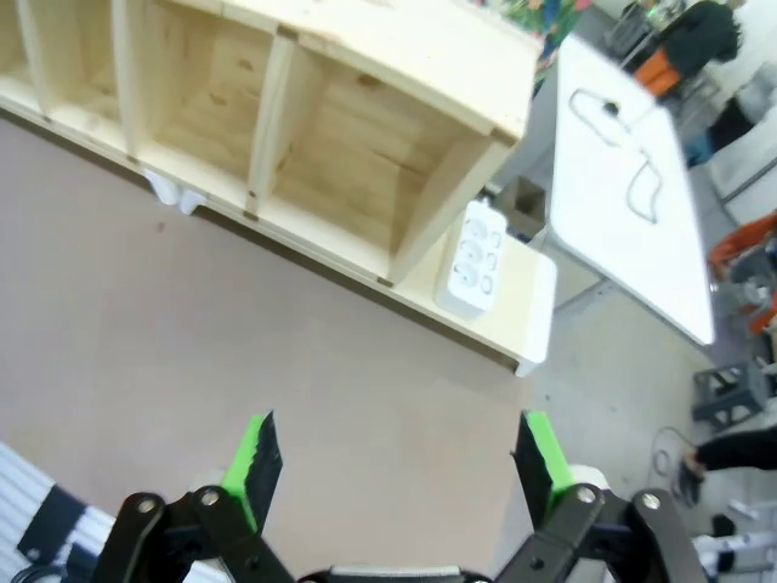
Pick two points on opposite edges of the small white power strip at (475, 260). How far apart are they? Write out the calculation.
Real size: about 8.0 cm
Opposite edges: (443, 255), (499, 265)
Apparent size = sqrt((499 - 443)^2 + (265 - 255)^2) = 57 px
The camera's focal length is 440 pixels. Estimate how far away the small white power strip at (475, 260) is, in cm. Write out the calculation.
Depth = focal length * real size / apparent size = 440 * 8.0 / 57 = 61.8 cm
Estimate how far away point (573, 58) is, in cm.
134.2
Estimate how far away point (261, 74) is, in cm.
54.4
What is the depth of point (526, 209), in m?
2.019
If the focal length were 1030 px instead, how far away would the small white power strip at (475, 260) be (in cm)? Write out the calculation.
Depth = focal length * real size / apparent size = 1030 * 8.0 / 57 = 144.6 cm
